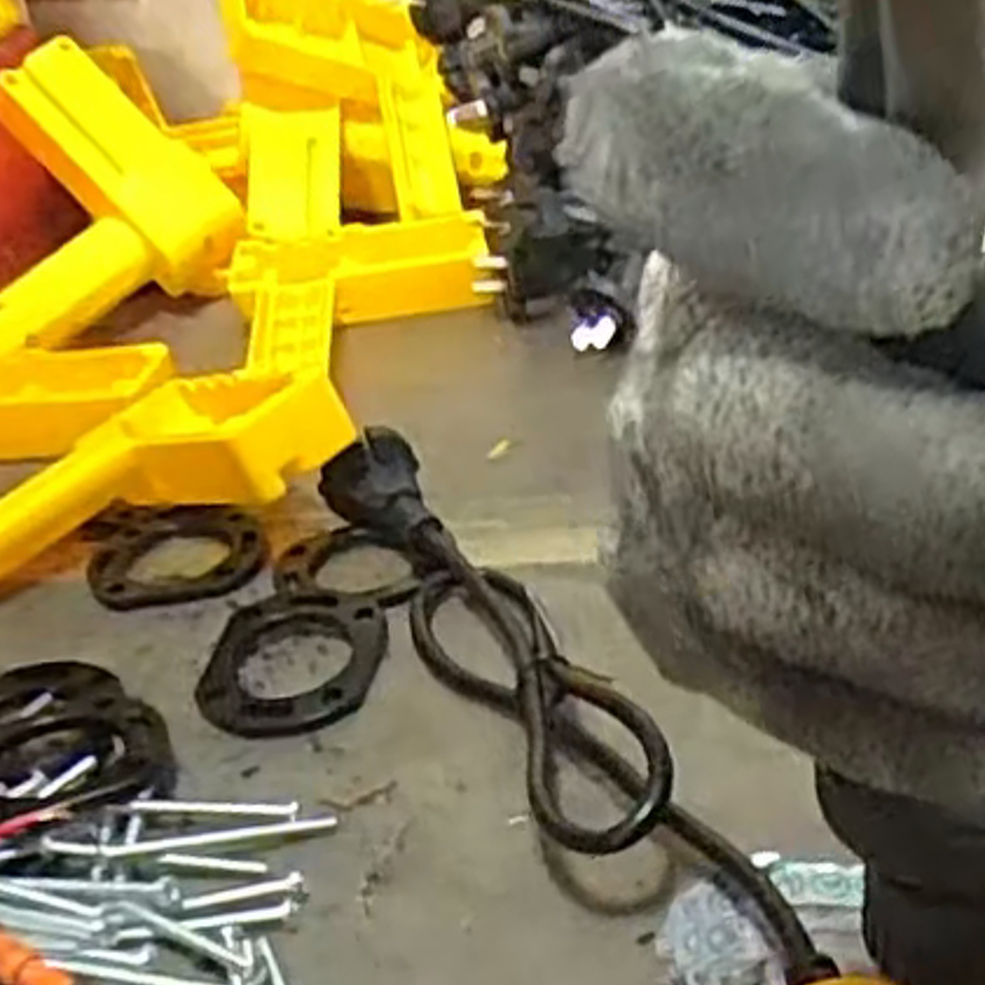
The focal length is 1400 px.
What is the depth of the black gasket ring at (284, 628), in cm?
40.8
